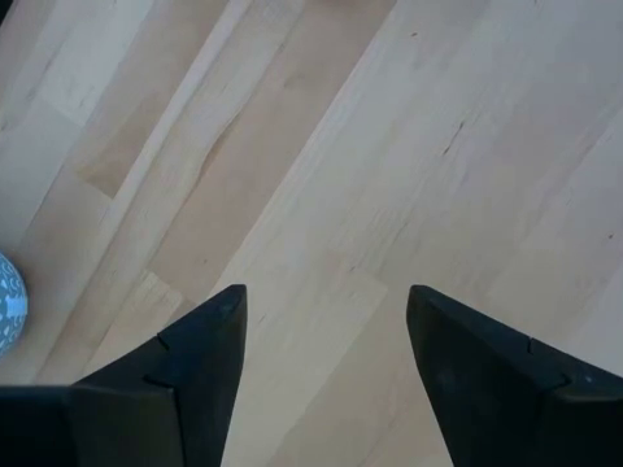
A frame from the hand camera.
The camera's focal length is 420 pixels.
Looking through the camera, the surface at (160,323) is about 11 in away.
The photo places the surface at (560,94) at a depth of 10 in.
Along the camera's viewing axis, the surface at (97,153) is 11 in out.
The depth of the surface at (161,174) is 11 in.
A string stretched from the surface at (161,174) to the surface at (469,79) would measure 8 in.
